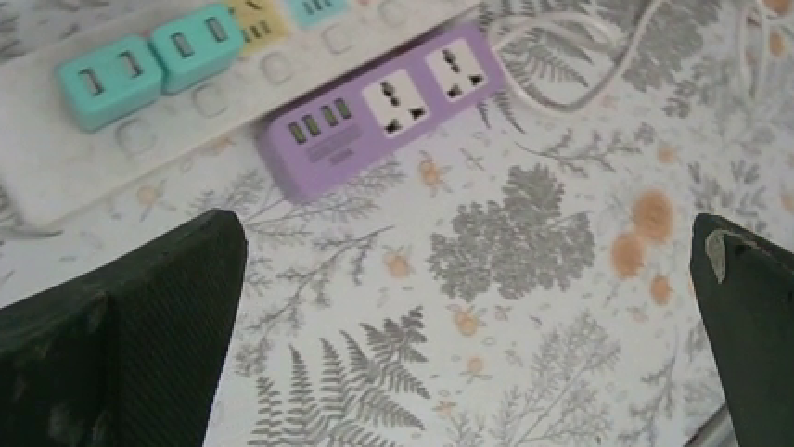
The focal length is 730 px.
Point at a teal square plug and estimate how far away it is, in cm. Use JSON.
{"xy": [195, 45], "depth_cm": 34.2}
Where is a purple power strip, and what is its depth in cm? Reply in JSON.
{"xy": [357, 123], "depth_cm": 42.1}
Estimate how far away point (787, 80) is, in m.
0.66
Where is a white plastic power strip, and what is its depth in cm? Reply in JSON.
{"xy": [54, 169], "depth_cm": 34.3}
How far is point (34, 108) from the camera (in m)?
0.34
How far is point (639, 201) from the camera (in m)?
0.55
